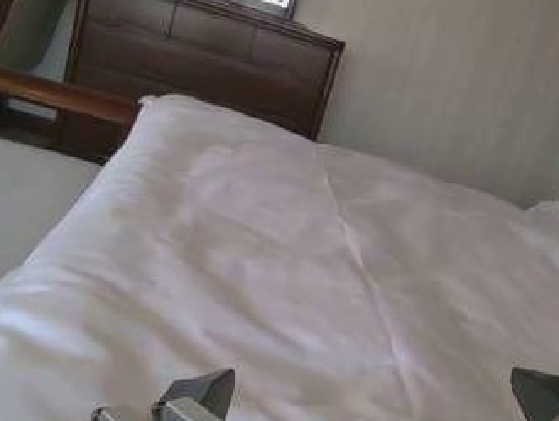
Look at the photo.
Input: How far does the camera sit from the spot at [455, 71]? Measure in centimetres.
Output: approximately 355.9 centimetres
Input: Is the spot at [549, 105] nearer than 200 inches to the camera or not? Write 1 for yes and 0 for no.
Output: 1
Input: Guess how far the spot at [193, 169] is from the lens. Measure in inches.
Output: approximately 39.0 inches
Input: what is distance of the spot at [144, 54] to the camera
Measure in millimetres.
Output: approximately 3006 millimetres
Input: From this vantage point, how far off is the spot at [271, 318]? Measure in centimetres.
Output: approximately 54.8 centimetres
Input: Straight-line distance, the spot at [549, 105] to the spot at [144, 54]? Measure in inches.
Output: approximately 86.1 inches
